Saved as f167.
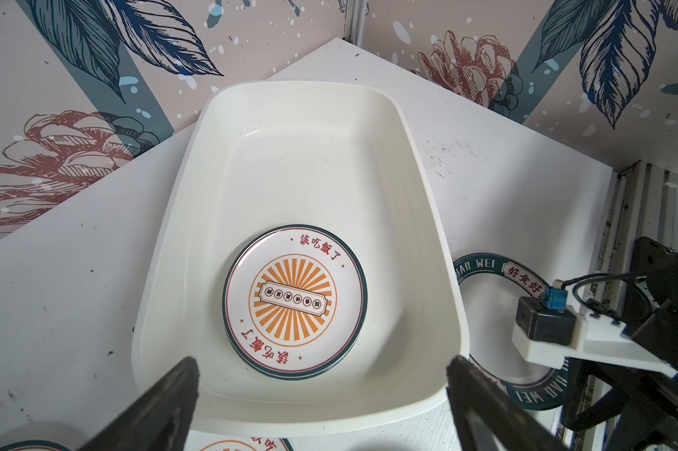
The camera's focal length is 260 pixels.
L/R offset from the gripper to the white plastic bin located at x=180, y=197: Left: 17.2 cm.
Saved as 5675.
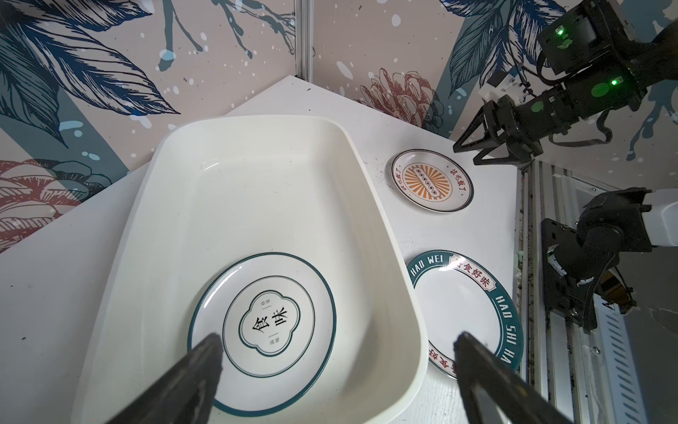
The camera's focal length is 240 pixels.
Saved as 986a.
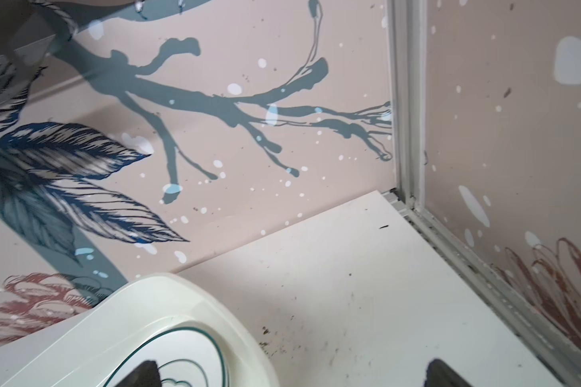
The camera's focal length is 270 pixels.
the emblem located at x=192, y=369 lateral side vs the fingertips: Left.
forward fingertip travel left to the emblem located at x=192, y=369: 16.8 cm.
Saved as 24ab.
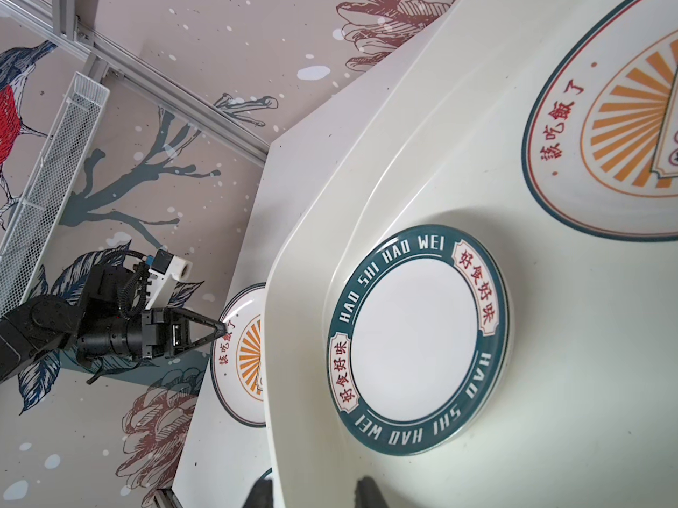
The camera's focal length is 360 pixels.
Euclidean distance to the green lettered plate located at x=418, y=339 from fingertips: 22.7 cm.
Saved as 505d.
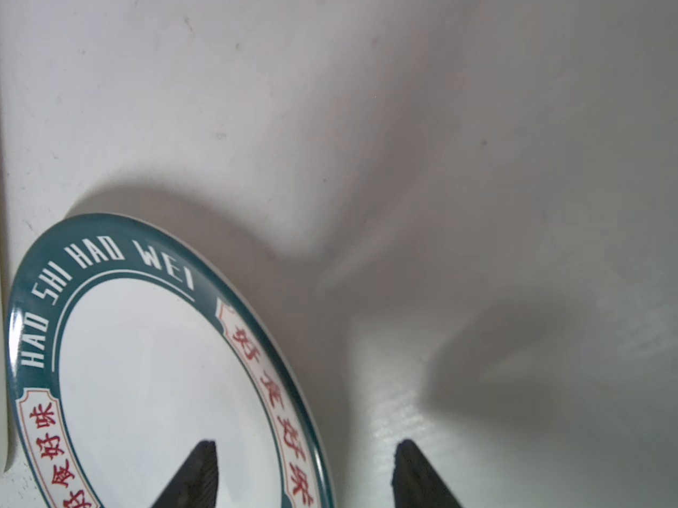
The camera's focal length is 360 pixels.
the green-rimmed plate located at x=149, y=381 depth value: 15.3 cm.
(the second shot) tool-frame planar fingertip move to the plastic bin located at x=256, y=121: Left: 15.0 cm; up: 1.9 cm.
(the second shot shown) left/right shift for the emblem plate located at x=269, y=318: Left: 8.8 cm.
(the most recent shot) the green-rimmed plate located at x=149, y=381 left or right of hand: Left.
